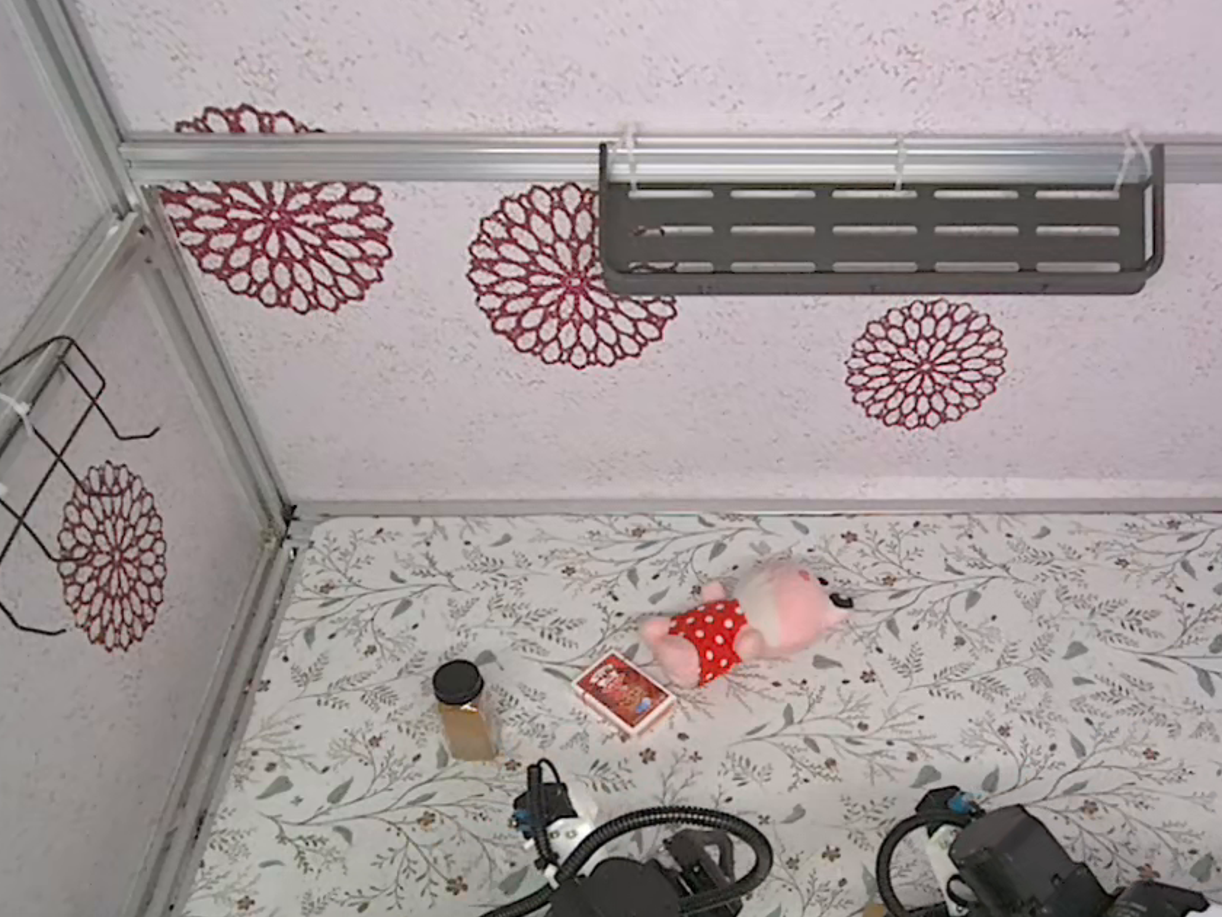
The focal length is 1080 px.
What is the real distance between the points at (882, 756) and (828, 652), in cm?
13.2
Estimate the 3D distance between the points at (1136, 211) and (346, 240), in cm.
72.2
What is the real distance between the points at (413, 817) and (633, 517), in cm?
41.9
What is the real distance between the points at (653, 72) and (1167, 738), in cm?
76.5
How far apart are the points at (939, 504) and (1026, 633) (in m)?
0.215
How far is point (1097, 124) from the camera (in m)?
0.946
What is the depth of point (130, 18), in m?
0.868
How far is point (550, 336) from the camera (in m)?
1.112
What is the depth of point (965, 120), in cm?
94.2
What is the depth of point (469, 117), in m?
0.933
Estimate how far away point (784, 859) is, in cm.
96.1
